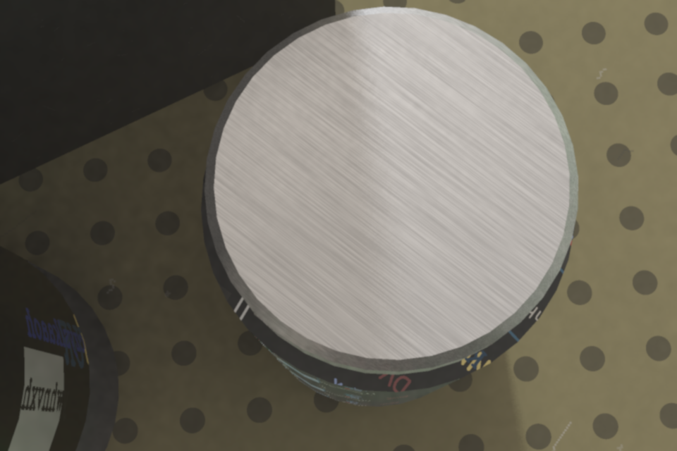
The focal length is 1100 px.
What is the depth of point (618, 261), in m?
0.355
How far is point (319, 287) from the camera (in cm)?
20.0
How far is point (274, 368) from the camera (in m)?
0.350
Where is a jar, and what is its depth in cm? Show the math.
Pixel: (389, 202)
Endpoints: (304, 28), (476, 370)
Span in pixels = √((476 - 304)² + (370 - 28)²) = 383 px
True span ≈ 7.4 cm
Distance = focal length · true span / span in pixels = 1100 · 7.4 / 383 = 21.3 cm
